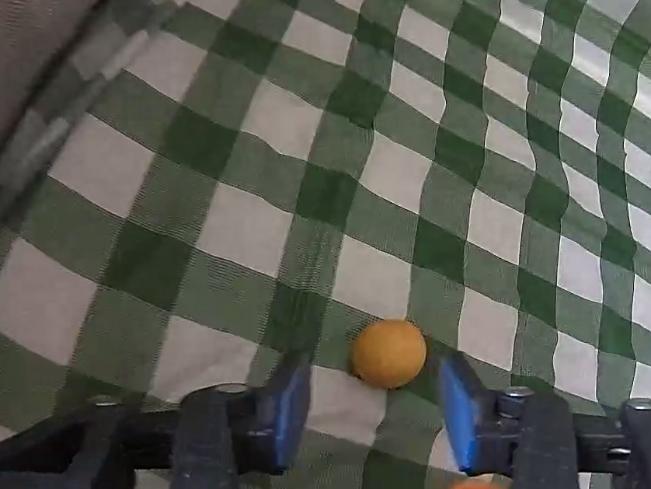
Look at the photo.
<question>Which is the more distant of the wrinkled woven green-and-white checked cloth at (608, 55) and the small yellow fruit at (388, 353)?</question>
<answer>the wrinkled woven green-and-white checked cloth</answer>
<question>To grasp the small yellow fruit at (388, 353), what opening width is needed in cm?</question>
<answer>2.8 cm</answer>
